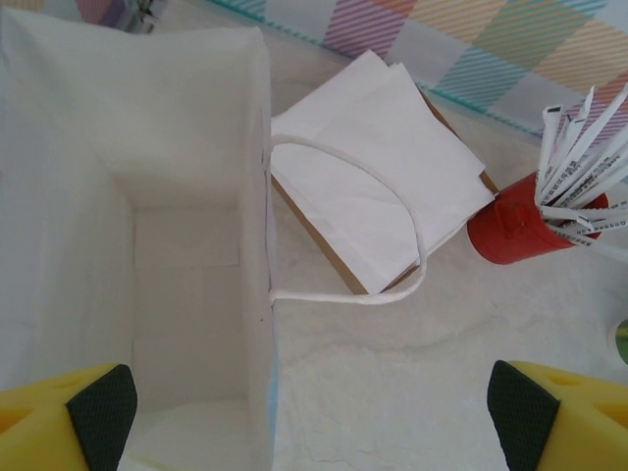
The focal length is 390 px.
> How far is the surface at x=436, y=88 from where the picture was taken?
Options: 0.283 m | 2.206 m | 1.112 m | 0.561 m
0.561 m
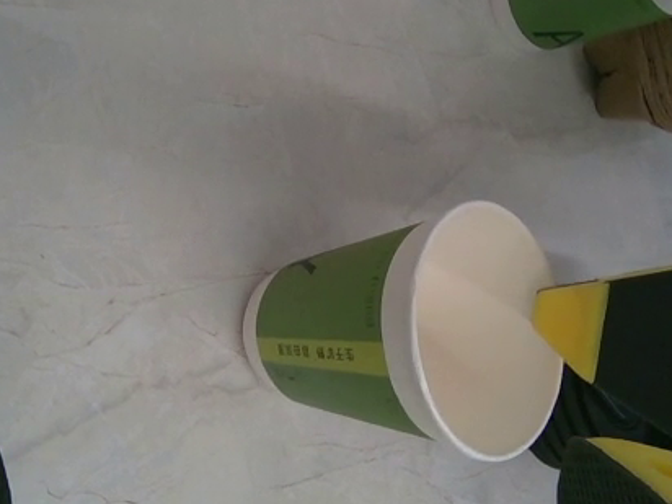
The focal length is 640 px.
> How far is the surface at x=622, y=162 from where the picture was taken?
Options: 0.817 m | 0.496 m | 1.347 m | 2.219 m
0.496 m
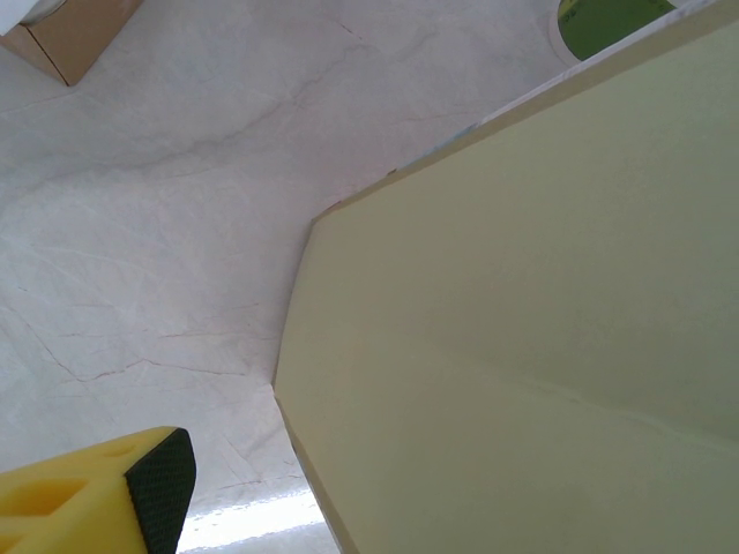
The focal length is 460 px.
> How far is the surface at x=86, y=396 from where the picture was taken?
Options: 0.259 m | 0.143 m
0.259 m
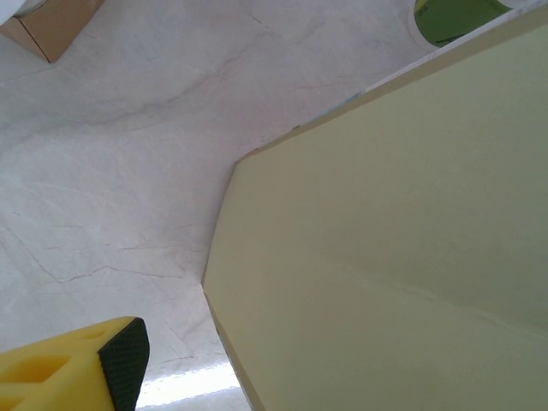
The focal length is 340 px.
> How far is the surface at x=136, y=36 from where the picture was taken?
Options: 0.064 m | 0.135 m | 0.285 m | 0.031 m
0.285 m
